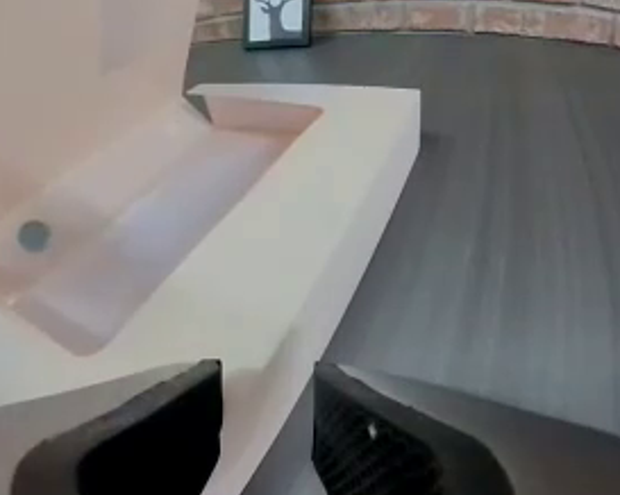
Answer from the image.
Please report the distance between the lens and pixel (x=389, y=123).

0.217m

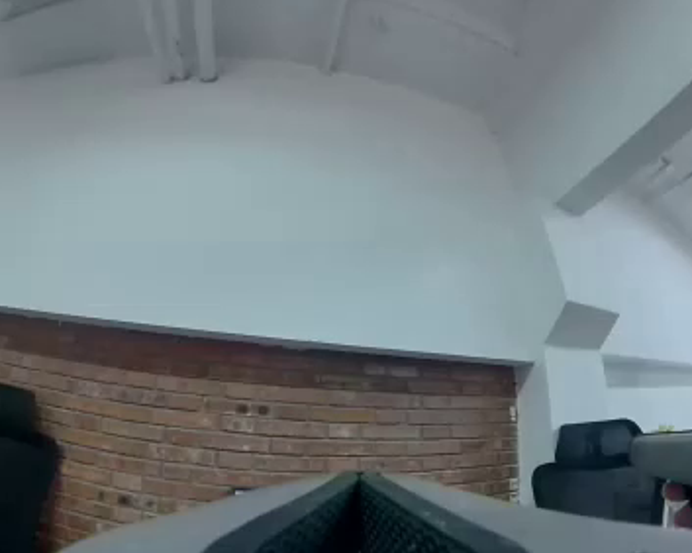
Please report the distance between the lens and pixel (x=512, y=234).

1.337m

